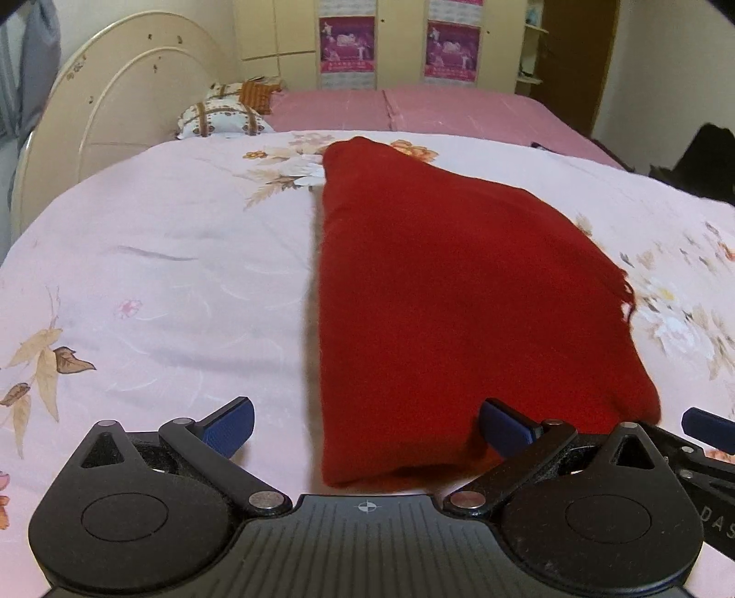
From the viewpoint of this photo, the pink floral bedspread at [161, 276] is 26 centimeters away.
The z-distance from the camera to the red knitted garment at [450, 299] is 19 centimeters.
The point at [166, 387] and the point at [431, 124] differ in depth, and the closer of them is the point at [166, 387].
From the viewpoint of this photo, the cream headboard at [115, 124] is 80 centimeters away.
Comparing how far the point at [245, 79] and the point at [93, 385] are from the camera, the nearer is the point at [93, 385].
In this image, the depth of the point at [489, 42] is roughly 177 centimeters.
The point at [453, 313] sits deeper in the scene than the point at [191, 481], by 12 centimeters.
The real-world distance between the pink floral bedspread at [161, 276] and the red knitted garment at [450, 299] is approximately 24 centimeters.
